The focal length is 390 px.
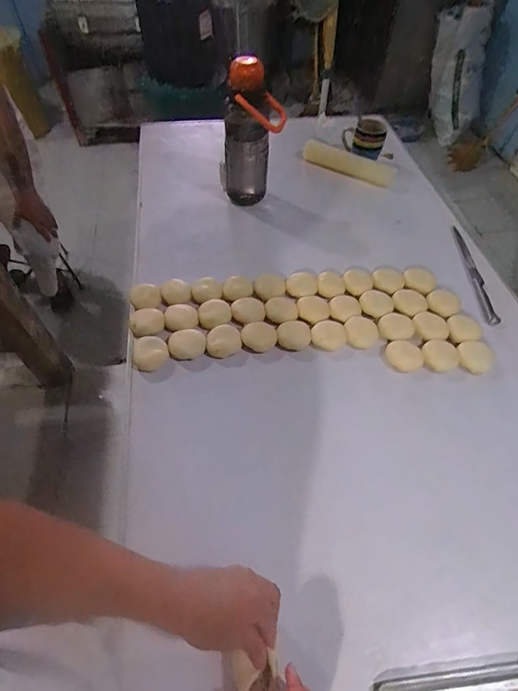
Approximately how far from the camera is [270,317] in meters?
0.740

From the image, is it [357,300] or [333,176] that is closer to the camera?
[357,300]

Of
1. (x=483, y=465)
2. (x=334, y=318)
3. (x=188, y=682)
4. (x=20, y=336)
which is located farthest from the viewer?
(x=20, y=336)

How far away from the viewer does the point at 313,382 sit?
0.680 m

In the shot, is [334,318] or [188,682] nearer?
[188,682]

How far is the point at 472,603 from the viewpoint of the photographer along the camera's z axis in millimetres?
490

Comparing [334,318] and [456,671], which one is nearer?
[456,671]

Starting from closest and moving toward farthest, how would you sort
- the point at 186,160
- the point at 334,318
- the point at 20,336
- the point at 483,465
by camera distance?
the point at 483,465 < the point at 334,318 < the point at 186,160 < the point at 20,336

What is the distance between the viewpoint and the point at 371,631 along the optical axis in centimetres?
46.7

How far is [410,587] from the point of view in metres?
0.496

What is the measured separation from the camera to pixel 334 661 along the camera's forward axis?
0.448 metres

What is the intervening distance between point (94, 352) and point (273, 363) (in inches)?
44.50

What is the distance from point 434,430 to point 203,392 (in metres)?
0.389

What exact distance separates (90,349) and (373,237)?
1226mm

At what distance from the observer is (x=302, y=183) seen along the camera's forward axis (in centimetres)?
107.5

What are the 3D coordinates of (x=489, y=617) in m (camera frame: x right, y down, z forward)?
(0.287, 0.339, 0.483)

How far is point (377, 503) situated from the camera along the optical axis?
564mm

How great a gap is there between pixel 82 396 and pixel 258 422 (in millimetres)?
1115

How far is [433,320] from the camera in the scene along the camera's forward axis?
0.752 metres

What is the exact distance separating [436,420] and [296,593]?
13.52 inches

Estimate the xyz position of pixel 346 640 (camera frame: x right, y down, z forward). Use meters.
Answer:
(0.103, 0.350, 0.460)

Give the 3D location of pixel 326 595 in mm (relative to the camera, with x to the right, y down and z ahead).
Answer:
(86, 316, 491)

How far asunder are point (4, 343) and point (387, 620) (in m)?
1.365
